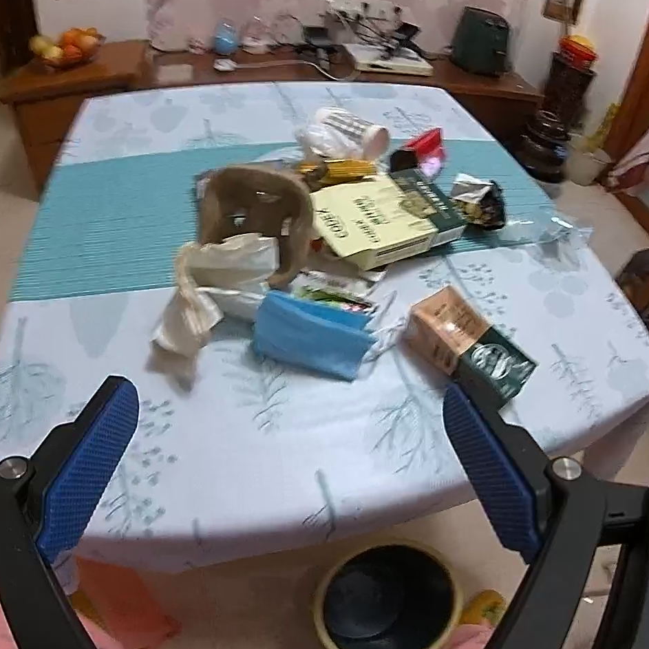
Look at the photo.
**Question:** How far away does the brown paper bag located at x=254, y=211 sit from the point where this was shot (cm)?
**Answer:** It's 39.0 centimeters away.

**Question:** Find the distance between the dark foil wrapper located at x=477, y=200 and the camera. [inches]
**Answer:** Its depth is about 16.8 inches.

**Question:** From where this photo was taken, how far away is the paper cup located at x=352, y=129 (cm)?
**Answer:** About 51.4 centimeters from the camera.

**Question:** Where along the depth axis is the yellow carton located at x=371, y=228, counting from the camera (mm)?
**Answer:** 380 millimeters.

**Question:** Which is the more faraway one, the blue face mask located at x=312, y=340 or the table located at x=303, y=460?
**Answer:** The blue face mask is more distant.

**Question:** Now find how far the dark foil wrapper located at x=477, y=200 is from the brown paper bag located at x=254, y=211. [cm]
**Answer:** Just about 23.8 centimeters.

